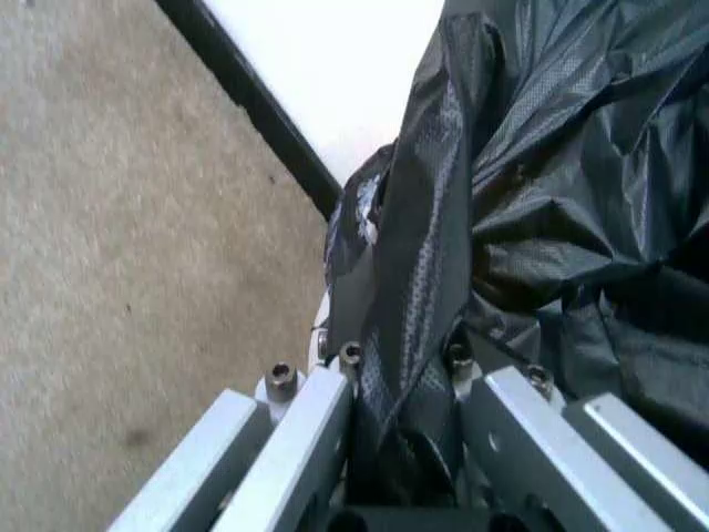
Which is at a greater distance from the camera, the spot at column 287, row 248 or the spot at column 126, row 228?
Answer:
The spot at column 287, row 248.
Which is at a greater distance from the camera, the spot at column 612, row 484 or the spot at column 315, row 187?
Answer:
The spot at column 315, row 187.
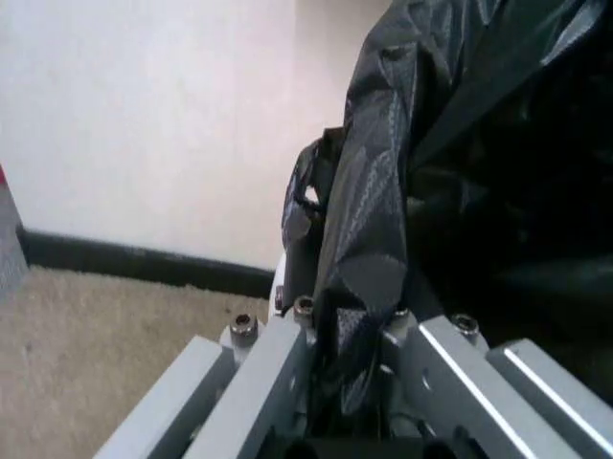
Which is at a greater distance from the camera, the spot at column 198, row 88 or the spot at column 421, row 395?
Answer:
The spot at column 198, row 88.
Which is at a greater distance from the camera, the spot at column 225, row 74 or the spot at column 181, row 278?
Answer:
The spot at column 181, row 278.
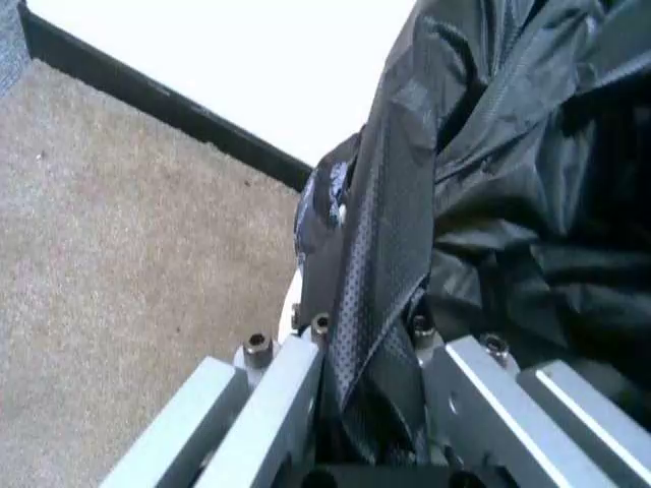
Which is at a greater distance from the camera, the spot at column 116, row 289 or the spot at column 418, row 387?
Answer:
The spot at column 116, row 289.
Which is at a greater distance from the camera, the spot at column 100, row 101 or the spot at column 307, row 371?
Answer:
The spot at column 100, row 101.
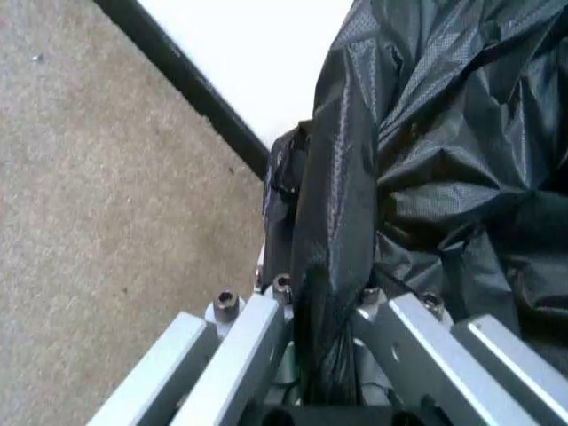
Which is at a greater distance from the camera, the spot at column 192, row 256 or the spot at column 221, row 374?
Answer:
The spot at column 192, row 256.
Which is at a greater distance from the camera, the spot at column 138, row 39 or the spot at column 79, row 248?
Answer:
The spot at column 138, row 39.
